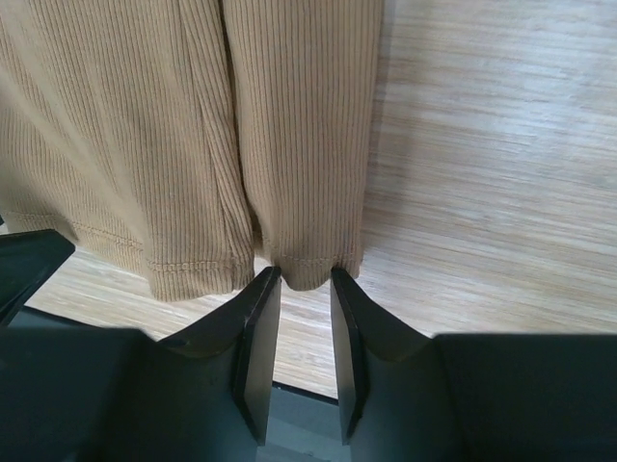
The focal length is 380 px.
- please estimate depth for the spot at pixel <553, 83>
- 10.1 cm.
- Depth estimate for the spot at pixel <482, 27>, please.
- 9.8 cm.
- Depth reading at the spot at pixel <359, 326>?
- 8.6 cm.
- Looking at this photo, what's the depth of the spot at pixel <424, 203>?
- 13.1 cm.
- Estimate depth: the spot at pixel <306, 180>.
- 12.2 cm.
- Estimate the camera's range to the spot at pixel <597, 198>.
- 11.4 cm.
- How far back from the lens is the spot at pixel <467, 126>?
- 11.3 cm.
